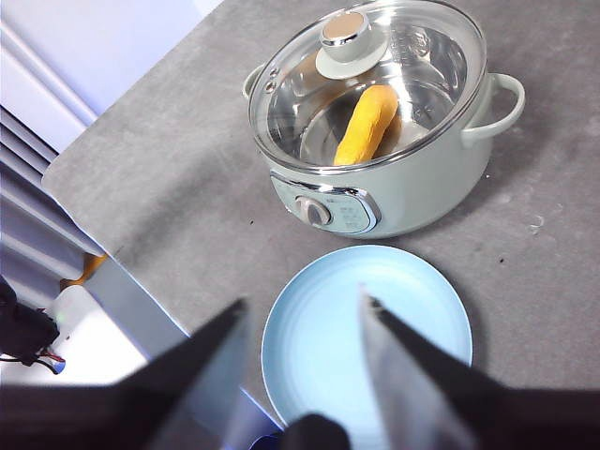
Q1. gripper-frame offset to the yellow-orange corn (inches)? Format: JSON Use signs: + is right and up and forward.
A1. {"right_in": 2.6, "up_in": 0.3, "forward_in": 13.7}

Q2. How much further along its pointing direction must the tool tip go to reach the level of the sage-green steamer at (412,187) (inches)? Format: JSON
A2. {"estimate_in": 10.0}

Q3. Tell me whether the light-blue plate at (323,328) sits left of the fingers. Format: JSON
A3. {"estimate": false}

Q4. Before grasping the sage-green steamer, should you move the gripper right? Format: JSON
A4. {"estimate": true}

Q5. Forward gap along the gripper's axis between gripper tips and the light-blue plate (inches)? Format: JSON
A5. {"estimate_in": 10.0}

